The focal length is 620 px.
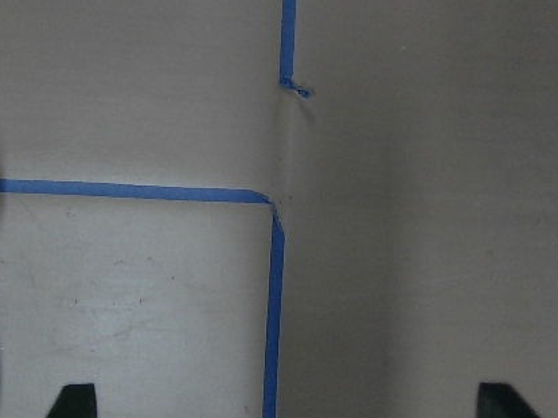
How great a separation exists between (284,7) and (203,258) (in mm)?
199

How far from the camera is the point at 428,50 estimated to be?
466 mm

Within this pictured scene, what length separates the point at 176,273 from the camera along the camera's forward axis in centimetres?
47.5

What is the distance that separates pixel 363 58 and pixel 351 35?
1.9 centimetres

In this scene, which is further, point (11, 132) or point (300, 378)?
point (300, 378)

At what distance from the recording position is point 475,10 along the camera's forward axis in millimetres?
465

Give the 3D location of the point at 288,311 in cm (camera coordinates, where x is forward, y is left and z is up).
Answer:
(48.2, -0.7, -7.8)

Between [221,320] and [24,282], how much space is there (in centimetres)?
15.3

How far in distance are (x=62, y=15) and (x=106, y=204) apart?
146 mm

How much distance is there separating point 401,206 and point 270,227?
3.92 inches

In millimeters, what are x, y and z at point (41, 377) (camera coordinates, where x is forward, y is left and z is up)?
(479, 183, -129)

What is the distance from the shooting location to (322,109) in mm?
467

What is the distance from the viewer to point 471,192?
18.85 inches

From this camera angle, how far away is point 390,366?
1.607 ft

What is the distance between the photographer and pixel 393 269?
482mm

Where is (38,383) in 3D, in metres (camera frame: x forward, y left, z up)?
(0.479, 0.185, -0.135)

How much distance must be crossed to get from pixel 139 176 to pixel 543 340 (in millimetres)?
332

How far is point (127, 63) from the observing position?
45.6cm

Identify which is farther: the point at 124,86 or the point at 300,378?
the point at 300,378

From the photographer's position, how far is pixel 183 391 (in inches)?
19.08
